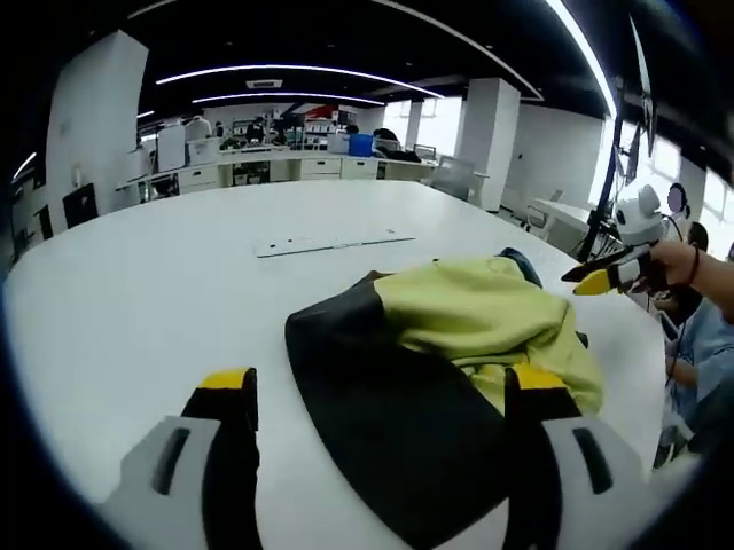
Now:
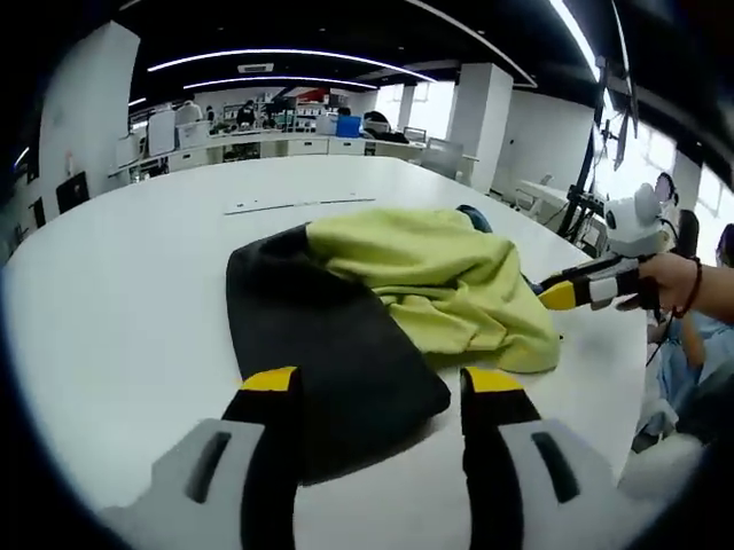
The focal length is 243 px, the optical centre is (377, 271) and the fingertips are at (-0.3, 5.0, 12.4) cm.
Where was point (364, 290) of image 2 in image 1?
[443, 363]
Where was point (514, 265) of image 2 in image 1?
[571, 324]
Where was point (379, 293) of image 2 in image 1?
[459, 366]
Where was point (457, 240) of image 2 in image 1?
[520, 301]
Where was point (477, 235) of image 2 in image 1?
[535, 292]
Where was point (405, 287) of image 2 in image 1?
[482, 357]
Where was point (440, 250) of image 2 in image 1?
[510, 315]
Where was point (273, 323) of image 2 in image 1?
[353, 408]
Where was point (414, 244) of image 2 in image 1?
[485, 311]
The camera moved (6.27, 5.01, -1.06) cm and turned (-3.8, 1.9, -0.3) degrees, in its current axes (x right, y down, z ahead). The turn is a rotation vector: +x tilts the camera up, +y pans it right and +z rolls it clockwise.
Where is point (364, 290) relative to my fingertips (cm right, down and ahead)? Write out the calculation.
In image 1: (443, 363)
Lens distortion: too large to triangulate
Estimated depth ≈ 20.1 cm
Right of the camera = (x − centre x) × depth ÷ focal length = (364 − 377) × 20.1 ÷ 243 = -1.1 cm
Down from the camera = (y − centre y) × depth ÷ focal length = (290 − 271) × 20.1 ÷ 243 = 1.6 cm
From the fingertips = (right, down, depth) − fingertips = (-1.1, 1.6, 20.1) − (-0.3, 5.0, 12.4) = (-0.8, -3.4, 7.7) cm
Would the fingertips close on that exact spot? no
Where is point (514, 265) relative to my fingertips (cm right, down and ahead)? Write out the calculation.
In image 1: (571, 324)
Lens distortion: too large to triangulate
Estimated depth ≈ 21.3 cm
Right of the camera ≈ 13.5 cm
Down from the camera ≈ -0.6 cm
From the fingertips = (right, down, depth) − fingertips = (13.5, -0.6, 21.3) − (-0.3, 5.0, 12.4) = (13.8, -5.6, 8.9) cm
Would the fingertips close on that exact spot? no
